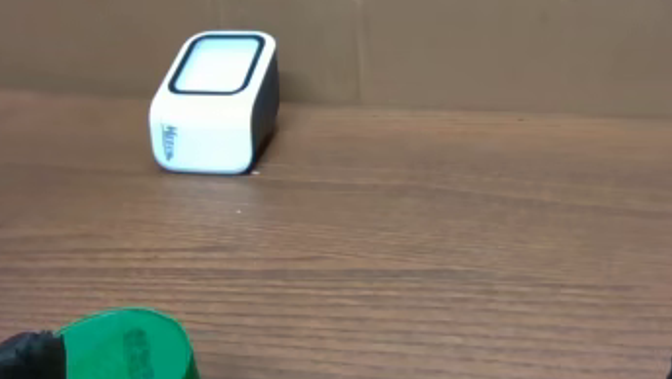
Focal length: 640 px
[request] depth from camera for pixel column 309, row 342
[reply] 361 mm
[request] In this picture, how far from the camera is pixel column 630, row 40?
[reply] 540 mm
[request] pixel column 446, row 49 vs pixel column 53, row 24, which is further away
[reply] pixel column 53, row 24
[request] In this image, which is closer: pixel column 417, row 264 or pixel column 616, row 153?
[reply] pixel column 417, row 264
